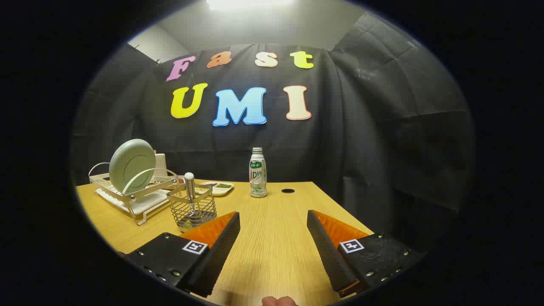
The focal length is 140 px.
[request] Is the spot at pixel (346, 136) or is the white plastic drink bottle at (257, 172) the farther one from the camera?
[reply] It's the spot at pixel (346, 136).
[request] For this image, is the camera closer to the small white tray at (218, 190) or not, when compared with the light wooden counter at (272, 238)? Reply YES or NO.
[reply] NO
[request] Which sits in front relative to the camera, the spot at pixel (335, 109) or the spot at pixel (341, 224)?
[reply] The spot at pixel (341, 224), it seems.
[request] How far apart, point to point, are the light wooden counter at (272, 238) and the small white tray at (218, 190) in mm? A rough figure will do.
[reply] Somewhere around 351 mm.
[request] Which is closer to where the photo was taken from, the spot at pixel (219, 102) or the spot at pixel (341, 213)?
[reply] It looks like the spot at pixel (341, 213) is nearer.
